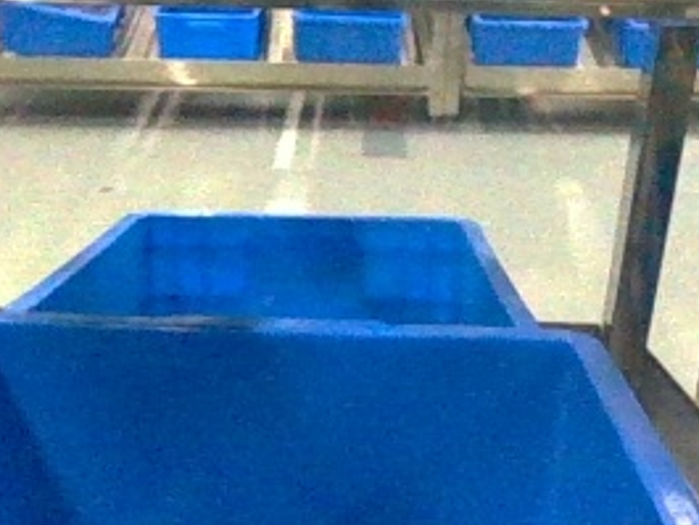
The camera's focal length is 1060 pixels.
> What's the camera's distance to pixel (167, 283)?
1032 millimetres
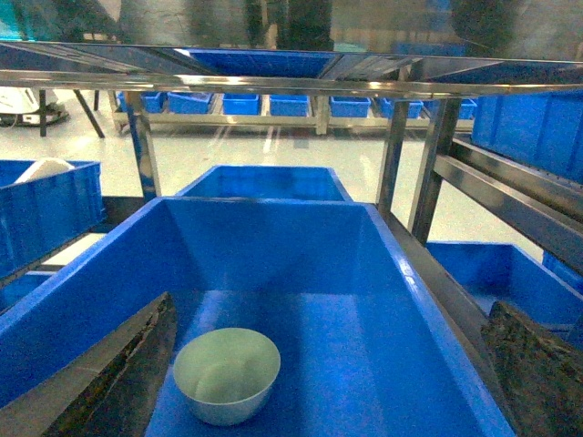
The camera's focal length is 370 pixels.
> What's the camera's distance to the green bowl at (227, 375)?
456 millimetres
